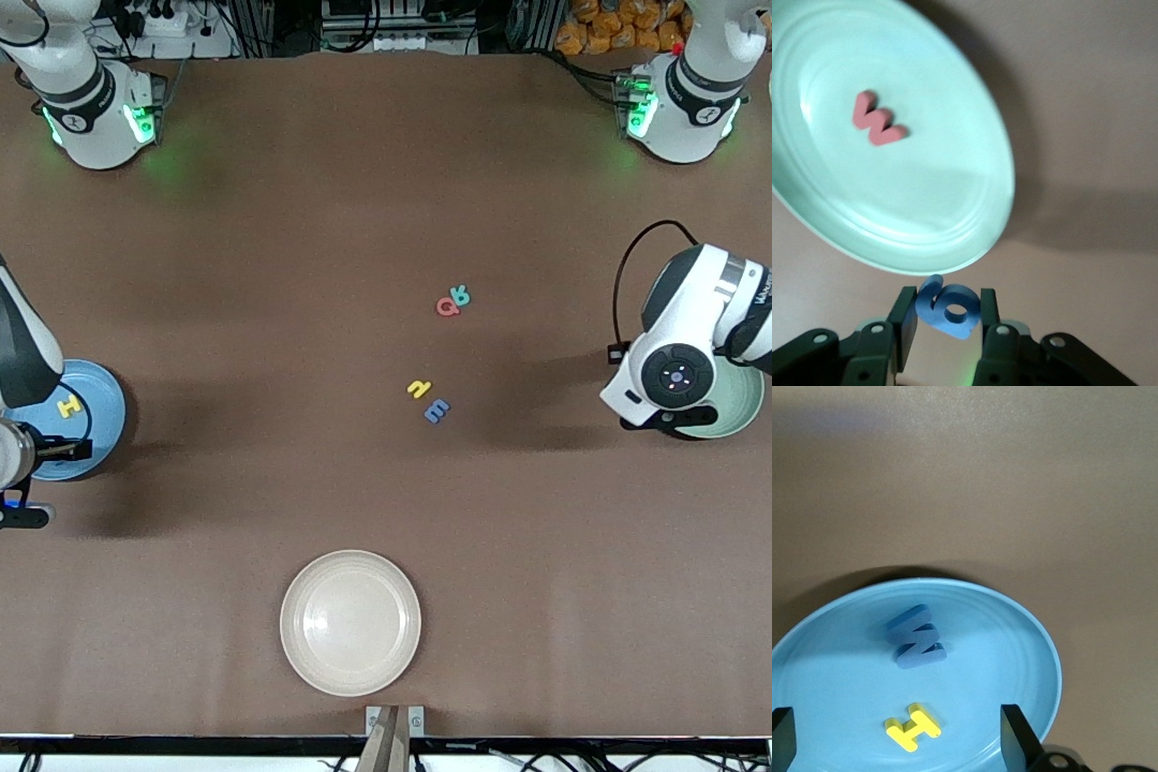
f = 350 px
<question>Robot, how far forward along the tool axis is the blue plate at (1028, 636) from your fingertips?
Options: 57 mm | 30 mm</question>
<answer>57 mm</answer>
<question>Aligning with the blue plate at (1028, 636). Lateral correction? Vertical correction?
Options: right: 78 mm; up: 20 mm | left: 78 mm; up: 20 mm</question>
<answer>right: 78 mm; up: 20 mm</answer>
